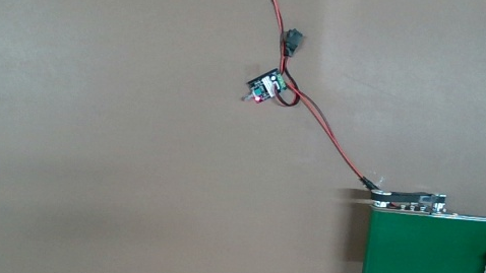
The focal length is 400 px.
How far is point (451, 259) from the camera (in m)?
0.56
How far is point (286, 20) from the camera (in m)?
0.58
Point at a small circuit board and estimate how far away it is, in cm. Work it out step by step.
Position in the image: (269, 84)
Endpoints: (247, 96), (282, 78)
Size in the image = sqrt((282 - 247)^2 + (96 - 78)^2) = 39 px
Real size ≈ 5.9 cm
Depth = focal length * real size / size in the image = 400 * 5.9 / 39 = 60.5 cm
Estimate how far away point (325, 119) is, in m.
0.60
